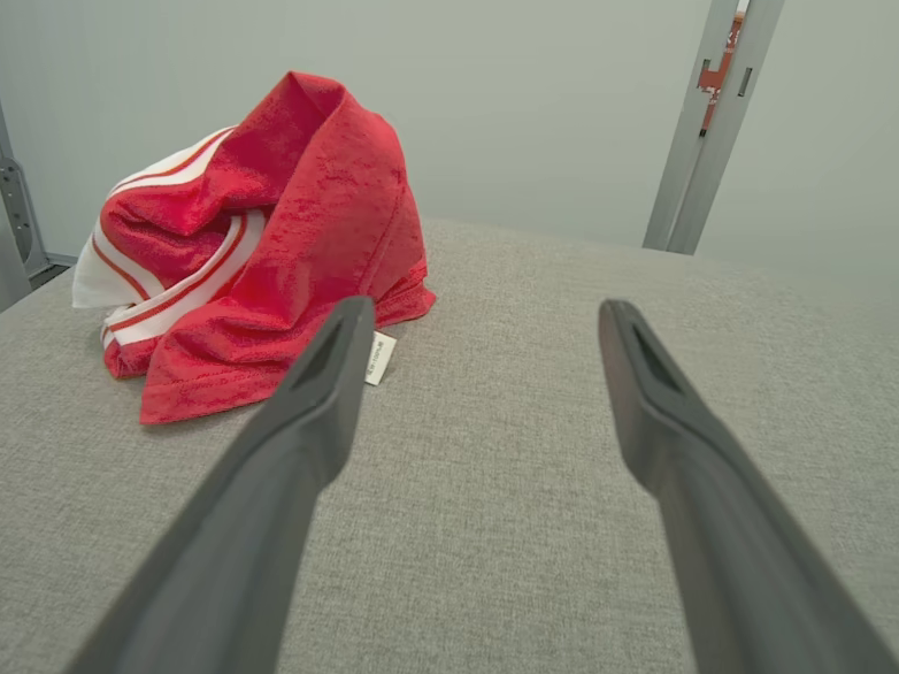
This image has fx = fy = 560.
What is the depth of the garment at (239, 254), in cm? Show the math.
Real size ≈ 16.6 cm
Endpoints: (101, 328), (404, 168)
Size in pixels = √((404 − 101)² + (328 − 168)²) = 343 px
Distance = focal length × real size / size in pixels = 560 × 16.6 / 343 = 27.1 cm
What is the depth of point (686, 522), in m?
0.07
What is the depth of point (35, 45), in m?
0.76
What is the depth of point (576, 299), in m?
0.39
